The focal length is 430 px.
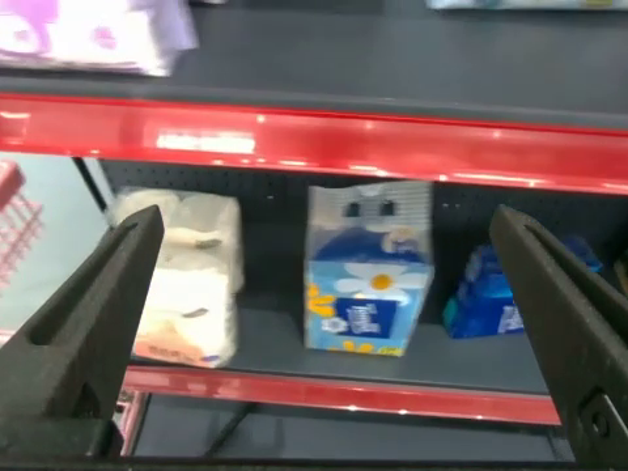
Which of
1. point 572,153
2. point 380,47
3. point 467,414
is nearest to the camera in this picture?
point 572,153

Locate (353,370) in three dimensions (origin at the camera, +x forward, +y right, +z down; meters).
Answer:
(0.596, 0.054, 0.185)

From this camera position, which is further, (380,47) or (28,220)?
(28,220)

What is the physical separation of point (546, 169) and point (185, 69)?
25.2cm

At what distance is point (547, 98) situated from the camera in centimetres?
29.4

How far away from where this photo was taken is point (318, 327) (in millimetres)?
564

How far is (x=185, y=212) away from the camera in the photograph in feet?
1.86

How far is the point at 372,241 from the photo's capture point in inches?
19.07

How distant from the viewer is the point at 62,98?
286 mm

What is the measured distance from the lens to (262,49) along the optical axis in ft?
1.09

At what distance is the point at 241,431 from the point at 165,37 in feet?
2.73

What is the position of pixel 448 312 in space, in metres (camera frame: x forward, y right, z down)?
(0.640, 0.194, 0.111)

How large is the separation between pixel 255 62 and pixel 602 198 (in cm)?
62.6

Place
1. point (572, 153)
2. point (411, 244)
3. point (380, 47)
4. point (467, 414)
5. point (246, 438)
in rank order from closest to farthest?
point (572, 153) < point (380, 47) < point (411, 244) < point (467, 414) < point (246, 438)

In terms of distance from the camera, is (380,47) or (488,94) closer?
(488,94)

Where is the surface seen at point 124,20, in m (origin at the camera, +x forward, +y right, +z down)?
(0.260, -0.116, -0.132)

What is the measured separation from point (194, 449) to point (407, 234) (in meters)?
0.70

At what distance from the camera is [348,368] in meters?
0.60

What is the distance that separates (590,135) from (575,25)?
0.509 feet

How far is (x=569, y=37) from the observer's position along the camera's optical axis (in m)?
0.36

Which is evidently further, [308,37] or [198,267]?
[198,267]

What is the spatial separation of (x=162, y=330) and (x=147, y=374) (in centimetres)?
10.1

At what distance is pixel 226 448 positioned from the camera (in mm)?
902
